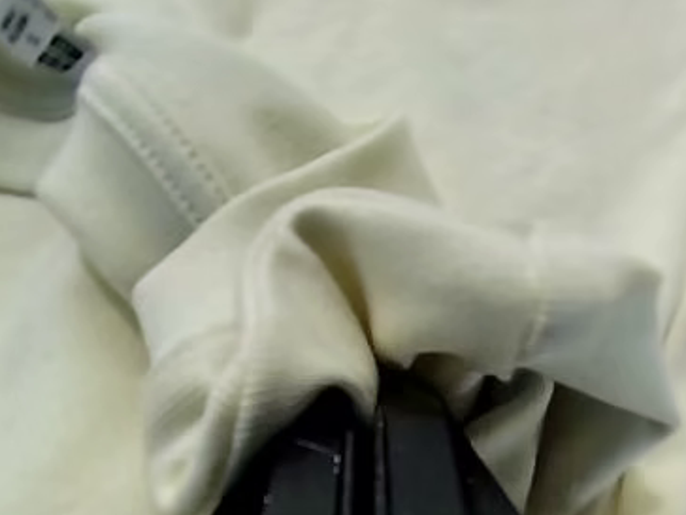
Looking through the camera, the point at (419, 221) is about 80 mm away.
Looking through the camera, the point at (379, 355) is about 79 mm away.
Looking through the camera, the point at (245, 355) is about 66 mm away.
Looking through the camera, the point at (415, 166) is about 101 mm away.
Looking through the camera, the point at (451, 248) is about 77 mm away.
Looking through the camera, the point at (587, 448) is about 87 mm away.
